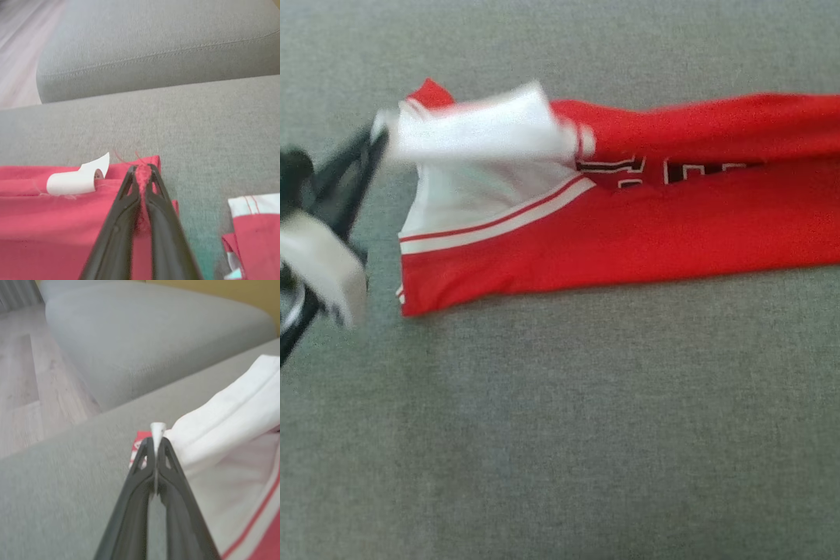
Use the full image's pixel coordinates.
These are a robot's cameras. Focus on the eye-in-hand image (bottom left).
Say the depth of the yellow backrest at 261,292. 25.1 in
I want to know how far the yellow backrest at 261,292 is from the point at 60,533. 33.4 in
Which is nearer in depth, the point at 244,552 or the point at 60,533? the point at 244,552
How far away does the point at 58,406 sit from the point where this was shot? 38.4 in
How far is the point at 182,376 from where the picture was taken? 19.3 in
